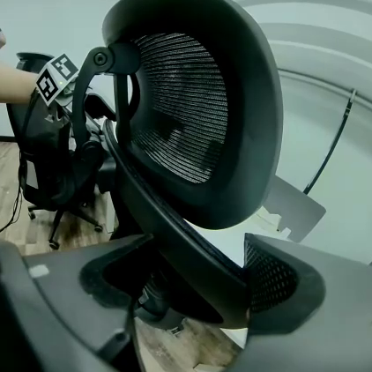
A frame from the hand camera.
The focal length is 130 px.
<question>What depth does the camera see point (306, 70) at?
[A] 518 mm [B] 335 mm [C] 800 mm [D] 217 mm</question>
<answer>A</answer>
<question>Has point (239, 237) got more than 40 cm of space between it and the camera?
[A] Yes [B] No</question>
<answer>A</answer>
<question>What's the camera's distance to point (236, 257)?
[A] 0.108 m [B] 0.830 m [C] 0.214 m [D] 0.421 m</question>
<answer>D</answer>
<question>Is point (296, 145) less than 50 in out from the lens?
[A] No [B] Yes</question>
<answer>B</answer>
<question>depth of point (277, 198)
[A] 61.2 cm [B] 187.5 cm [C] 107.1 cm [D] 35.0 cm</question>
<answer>A</answer>
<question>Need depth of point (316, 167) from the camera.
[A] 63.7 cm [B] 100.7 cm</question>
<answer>A</answer>
